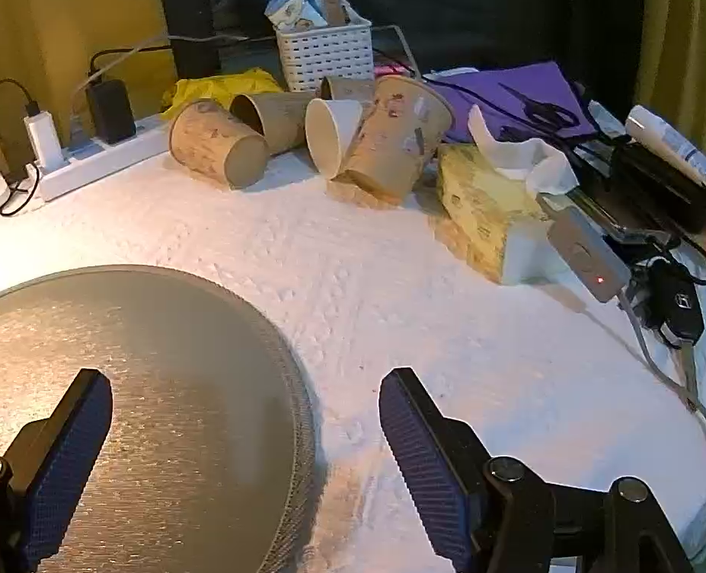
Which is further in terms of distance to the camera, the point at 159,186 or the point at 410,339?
the point at 159,186

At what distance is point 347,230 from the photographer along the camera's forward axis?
1.171 ft

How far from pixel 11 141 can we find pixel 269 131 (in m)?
0.330

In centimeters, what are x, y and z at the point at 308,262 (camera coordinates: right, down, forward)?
(-3.1, -1.7, 32.9)

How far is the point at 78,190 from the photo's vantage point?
1.424ft

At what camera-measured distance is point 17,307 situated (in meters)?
0.285

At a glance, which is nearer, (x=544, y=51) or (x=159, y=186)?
(x=159, y=186)

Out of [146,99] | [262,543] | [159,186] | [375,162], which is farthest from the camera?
[146,99]

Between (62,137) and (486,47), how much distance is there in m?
0.863

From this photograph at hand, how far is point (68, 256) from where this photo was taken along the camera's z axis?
0.341 metres

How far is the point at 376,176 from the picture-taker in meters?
0.343

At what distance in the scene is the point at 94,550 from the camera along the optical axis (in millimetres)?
165

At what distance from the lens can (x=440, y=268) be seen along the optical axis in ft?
1.050

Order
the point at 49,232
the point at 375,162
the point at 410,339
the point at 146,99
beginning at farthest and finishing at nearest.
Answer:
1. the point at 146,99
2. the point at 49,232
3. the point at 375,162
4. the point at 410,339

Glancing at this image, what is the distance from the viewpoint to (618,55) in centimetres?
79.8

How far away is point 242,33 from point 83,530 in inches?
23.83

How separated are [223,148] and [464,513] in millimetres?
372

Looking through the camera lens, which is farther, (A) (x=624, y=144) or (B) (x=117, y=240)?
(A) (x=624, y=144)

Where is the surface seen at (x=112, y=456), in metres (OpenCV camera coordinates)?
(-0.118, 0.090, 0.205)

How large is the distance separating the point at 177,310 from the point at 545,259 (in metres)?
0.245

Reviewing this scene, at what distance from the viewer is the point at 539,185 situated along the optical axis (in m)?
0.303

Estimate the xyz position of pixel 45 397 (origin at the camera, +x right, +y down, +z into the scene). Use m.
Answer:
(-0.177, 0.070, 0.228)

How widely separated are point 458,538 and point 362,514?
0.131m
